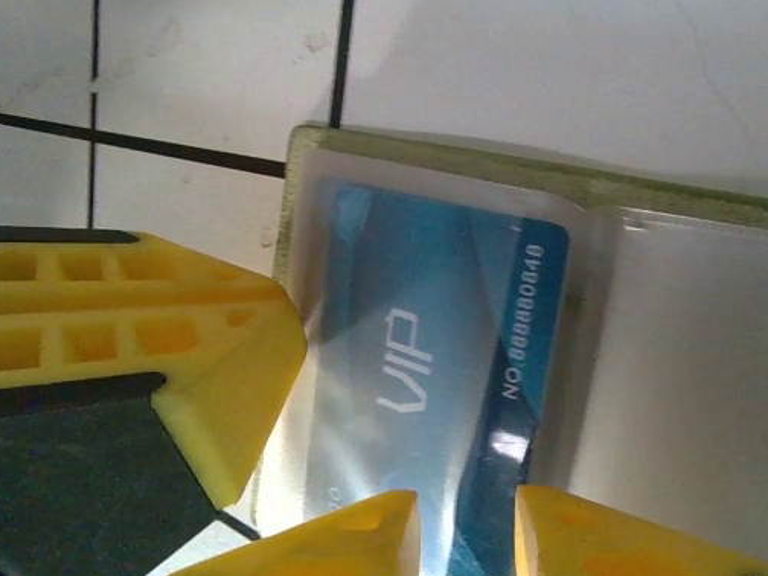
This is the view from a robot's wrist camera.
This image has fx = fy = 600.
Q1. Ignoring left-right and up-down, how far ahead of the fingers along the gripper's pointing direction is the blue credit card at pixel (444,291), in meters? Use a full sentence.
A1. Along where the gripper points, the separation between its tips and the blue credit card at pixel (444,291) is 0.032 m.

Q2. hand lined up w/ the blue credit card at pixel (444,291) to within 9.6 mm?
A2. nope

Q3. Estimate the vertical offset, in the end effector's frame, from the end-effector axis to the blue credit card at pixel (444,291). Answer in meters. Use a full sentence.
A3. The TCP, moving up or down in the gripper's own frame to center on the blue credit card at pixel (444,291), needs to go 0.024 m up.

